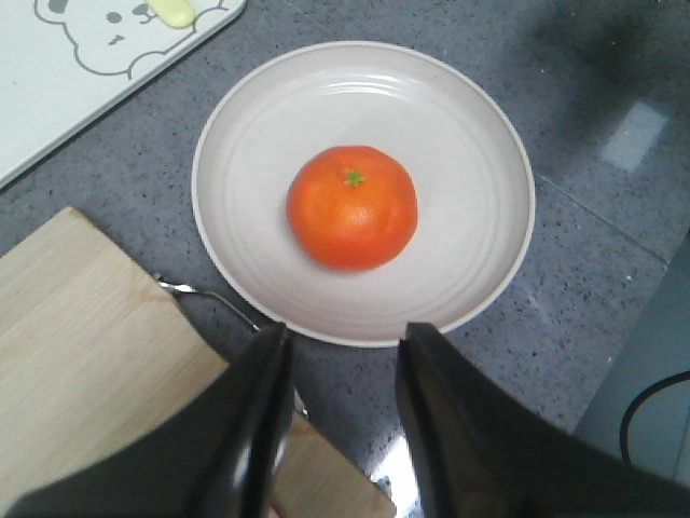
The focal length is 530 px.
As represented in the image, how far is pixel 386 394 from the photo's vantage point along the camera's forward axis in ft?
0.949

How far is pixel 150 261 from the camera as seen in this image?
305mm

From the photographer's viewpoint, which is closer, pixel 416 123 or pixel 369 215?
pixel 369 215

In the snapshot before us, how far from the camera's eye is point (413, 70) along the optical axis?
1.154 ft

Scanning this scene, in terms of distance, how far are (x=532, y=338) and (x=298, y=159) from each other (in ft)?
0.590

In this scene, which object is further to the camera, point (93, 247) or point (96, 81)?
point (96, 81)

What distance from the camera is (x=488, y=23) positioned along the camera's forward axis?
396 mm

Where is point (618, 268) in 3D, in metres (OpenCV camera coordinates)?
(0.168, 0.020, 0.329)

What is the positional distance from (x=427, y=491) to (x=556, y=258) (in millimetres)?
262

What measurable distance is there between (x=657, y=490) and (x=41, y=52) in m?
0.397

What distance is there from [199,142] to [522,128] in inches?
8.42

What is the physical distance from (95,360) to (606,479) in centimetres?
25.8

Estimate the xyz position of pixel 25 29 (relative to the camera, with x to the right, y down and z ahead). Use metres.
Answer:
(-0.212, -0.135, 0.351)

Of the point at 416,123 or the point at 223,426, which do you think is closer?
the point at 223,426

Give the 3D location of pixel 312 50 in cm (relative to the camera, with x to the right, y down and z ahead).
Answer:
(-2.2, -11.9, 34.2)

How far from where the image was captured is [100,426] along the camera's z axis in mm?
255

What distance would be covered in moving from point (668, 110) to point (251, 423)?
40.0 cm

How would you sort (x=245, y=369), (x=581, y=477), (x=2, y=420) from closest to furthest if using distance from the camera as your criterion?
(x=581, y=477) < (x=245, y=369) < (x=2, y=420)

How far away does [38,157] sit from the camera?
0.311 metres

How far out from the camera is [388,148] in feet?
1.148

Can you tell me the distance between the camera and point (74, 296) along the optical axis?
0.277 m

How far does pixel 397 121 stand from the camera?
0.359m

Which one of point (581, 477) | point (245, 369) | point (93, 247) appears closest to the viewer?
point (581, 477)
